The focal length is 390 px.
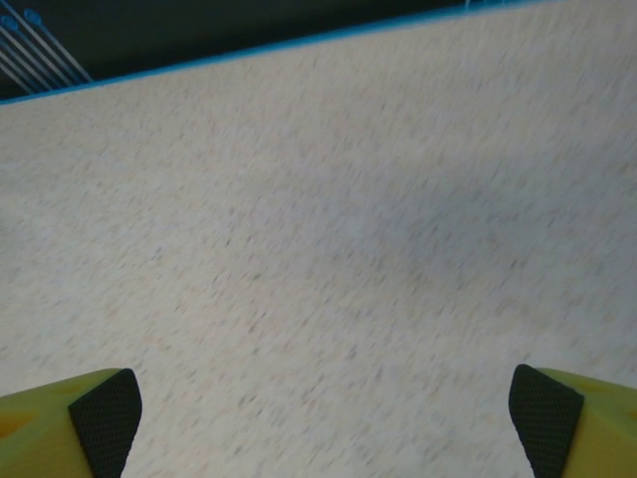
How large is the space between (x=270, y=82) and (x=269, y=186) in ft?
0.464

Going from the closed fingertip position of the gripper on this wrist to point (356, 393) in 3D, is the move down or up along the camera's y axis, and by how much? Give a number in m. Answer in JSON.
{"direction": "down", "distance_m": 0.068}

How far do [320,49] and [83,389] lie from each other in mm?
433

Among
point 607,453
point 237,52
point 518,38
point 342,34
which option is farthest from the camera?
point 237,52

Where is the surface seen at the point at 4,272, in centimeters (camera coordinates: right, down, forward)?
(-33.3, 3.1, 40.7)

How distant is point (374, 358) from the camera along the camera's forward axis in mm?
270

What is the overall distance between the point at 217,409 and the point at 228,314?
0.236ft

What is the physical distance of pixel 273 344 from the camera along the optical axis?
0.966ft

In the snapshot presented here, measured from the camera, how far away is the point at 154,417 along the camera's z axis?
293mm

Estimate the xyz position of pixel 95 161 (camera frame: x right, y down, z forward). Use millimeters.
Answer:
(-261, -94, 448)

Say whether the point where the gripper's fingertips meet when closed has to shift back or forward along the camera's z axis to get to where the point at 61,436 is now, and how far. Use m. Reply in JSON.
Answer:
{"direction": "back", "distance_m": 0.026}

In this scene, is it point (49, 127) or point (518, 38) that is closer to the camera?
point (518, 38)

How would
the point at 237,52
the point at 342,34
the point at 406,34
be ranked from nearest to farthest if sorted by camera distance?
the point at 406,34
the point at 342,34
the point at 237,52

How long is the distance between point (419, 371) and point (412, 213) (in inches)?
4.80

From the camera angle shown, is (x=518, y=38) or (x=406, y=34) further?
(x=406, y=34)

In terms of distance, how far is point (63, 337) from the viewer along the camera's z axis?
34.9 cm

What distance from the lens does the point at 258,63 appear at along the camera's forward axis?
44.9cm

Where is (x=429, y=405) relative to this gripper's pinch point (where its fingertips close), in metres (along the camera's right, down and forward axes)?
(0.069, 0.070, 0.156)

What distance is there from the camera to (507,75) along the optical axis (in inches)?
13.74

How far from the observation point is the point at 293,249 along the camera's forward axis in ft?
1.072

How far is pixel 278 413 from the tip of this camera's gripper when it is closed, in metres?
0.199

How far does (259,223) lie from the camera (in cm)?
34.7

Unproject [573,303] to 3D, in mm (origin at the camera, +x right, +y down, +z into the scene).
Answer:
(166, 39, 253)

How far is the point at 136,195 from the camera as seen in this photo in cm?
40.5

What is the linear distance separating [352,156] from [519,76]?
0.539ft

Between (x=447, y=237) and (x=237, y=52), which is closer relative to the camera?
(x=447, y=237)

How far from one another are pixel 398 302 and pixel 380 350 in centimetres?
3.7
